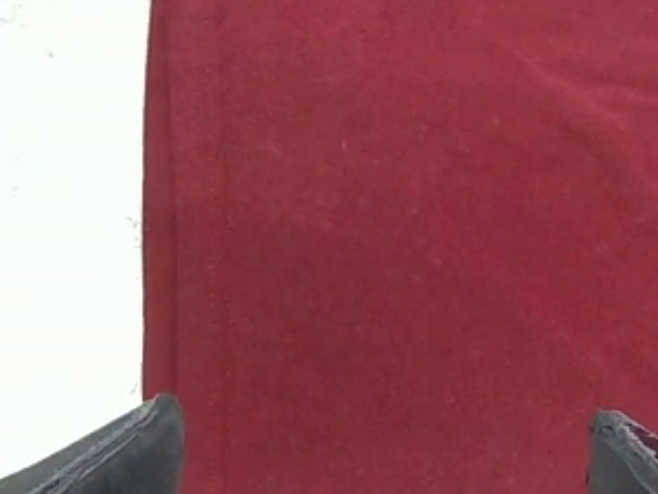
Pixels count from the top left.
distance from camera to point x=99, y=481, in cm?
11.4 centimetres
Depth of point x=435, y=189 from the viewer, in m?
0.347 metres
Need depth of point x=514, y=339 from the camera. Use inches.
13.5 inches
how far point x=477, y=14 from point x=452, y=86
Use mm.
36 millimetres
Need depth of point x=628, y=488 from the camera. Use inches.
4.5 inches
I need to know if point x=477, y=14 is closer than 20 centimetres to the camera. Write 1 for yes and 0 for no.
0
